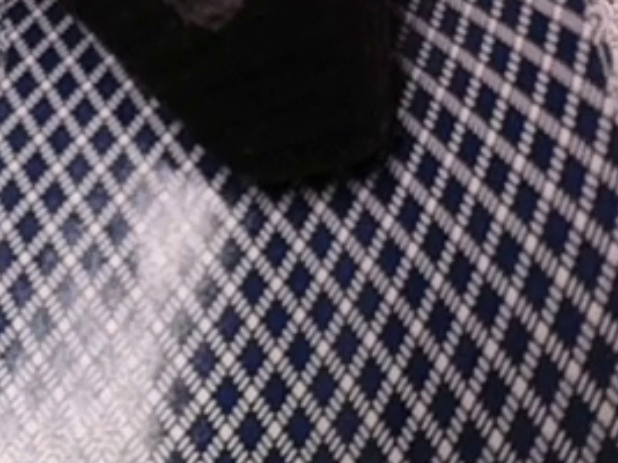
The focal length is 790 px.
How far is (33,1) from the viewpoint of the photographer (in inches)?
2.82

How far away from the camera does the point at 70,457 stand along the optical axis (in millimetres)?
62

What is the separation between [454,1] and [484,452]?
0.035m

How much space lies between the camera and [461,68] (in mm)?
61

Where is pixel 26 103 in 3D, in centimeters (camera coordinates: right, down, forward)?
(-2.6, -1.2, 6.9)

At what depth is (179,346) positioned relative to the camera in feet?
0.209

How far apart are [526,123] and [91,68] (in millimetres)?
39

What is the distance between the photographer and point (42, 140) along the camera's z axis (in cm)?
6.8

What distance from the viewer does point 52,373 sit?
0.063 m

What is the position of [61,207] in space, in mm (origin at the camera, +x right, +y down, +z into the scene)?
(-22, -2, 67)

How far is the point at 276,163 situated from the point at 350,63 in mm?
11

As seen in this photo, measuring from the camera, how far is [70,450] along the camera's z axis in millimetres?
62

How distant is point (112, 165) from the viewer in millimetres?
67

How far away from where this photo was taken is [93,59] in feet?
0.228

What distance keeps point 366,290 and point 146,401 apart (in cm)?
2.0

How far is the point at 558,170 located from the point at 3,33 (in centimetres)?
5.2

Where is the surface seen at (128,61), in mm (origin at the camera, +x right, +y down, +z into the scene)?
(-15, -14, 62)
